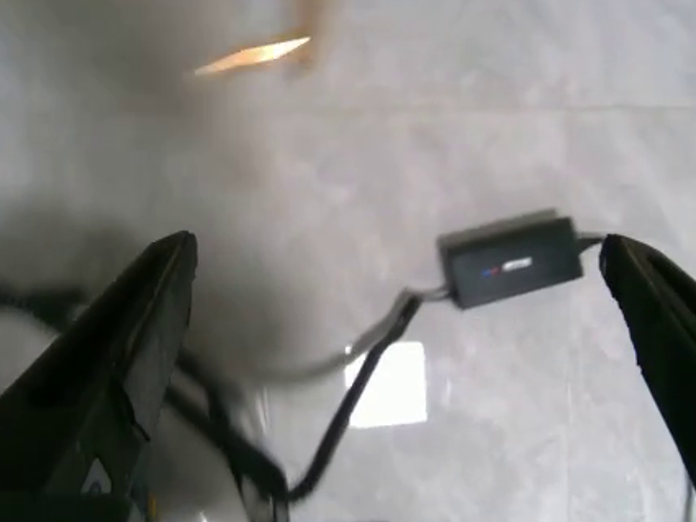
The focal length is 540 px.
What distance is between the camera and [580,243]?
0.80 metres

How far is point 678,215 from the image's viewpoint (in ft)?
2.78

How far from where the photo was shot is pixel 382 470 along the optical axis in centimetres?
84.2

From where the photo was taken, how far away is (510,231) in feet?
2.63

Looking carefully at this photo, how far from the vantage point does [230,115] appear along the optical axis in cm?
78.5

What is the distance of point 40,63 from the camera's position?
763 millimetres

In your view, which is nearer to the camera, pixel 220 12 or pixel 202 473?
pixel 202 473

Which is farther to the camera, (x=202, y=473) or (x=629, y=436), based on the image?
(x=629, y=436)

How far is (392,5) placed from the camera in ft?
2.62

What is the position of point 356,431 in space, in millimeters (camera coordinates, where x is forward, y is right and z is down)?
(833, 11, 263)

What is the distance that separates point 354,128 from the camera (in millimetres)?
802

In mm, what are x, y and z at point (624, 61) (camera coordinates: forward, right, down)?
(831, 434, -315)

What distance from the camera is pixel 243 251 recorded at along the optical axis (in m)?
0.80

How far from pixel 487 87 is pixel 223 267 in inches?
19.00

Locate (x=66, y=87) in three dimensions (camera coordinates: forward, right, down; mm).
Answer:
(767, -399, -246)

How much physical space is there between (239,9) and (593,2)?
542 millimetres

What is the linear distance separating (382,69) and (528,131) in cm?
24.4

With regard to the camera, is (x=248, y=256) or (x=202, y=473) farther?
(x=248, y=256)

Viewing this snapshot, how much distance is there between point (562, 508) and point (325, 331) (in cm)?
49.2

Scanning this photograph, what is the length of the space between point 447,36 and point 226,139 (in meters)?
0.37

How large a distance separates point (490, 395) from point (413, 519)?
234 mm
